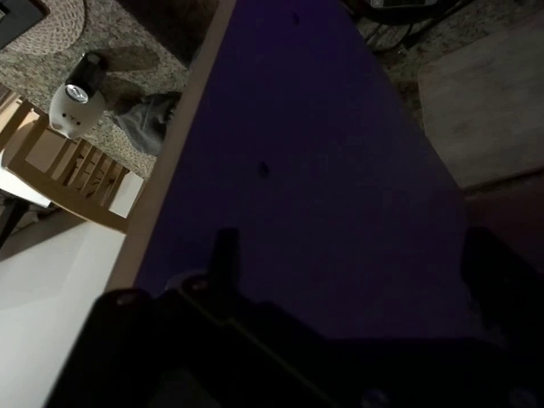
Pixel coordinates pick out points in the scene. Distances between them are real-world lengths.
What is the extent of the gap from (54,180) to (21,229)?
1857mm

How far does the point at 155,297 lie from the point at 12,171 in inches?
57.84

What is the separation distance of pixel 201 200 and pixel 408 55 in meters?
1.022

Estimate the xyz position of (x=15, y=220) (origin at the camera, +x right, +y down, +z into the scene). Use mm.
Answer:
(-1575, 100, 2568)

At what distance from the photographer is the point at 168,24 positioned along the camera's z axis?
0.983m

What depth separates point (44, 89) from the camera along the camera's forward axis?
1150 millimetres

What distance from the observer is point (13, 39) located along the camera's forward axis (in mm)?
1009

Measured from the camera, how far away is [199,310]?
0.344 feet

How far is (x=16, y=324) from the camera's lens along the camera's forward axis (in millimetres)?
2169

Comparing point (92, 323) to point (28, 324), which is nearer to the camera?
point (92, 323)

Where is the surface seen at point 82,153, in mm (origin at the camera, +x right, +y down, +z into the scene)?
(-795, -213, 1754)

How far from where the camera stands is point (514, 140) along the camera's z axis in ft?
2.665

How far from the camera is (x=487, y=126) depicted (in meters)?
0.864

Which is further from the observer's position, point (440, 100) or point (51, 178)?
point (51, 178)

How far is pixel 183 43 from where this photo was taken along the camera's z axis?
1007 millimetres

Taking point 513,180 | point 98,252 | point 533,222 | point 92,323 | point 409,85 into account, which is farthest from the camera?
point 98,252

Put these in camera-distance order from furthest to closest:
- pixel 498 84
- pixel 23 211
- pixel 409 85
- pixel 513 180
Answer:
pixel 23 211
pixel 409 85
pixel 498 84
pixel 513 180

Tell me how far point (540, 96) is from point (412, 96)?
314 millimetres

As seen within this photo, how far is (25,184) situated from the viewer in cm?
139.3

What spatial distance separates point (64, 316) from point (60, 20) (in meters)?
1.364

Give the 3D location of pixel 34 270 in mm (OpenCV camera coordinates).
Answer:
(-1356, 382, 2395)

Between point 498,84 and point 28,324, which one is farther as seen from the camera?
point 28,324

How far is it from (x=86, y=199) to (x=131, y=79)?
61.7cm
